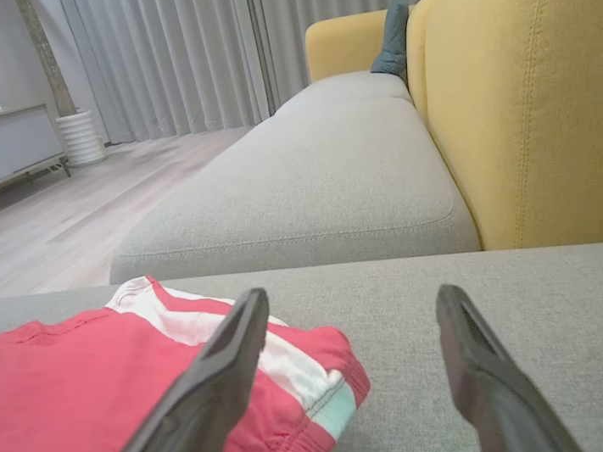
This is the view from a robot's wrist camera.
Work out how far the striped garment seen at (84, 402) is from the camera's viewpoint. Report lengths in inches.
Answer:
9.1 in.
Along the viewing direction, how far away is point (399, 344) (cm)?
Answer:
Roughly 26.2 cm from the viewpoint.
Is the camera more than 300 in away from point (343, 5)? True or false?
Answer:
False.
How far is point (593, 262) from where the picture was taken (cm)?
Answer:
I'd estimate 32.8 cm.
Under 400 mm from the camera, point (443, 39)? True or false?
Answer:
False.
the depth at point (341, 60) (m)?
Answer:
2.687 m.
